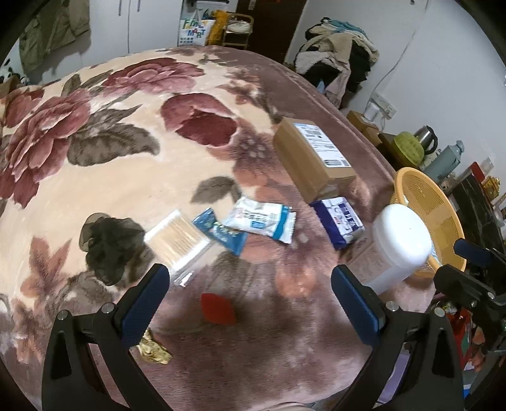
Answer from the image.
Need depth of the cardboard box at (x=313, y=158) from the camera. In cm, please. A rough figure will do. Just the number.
32
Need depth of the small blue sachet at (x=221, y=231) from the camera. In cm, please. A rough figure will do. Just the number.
27
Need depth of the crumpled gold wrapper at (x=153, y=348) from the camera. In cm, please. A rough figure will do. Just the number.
18
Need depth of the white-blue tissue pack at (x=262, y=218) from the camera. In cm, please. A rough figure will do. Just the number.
27
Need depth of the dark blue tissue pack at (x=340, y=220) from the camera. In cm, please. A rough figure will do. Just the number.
32
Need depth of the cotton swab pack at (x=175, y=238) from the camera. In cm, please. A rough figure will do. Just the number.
25
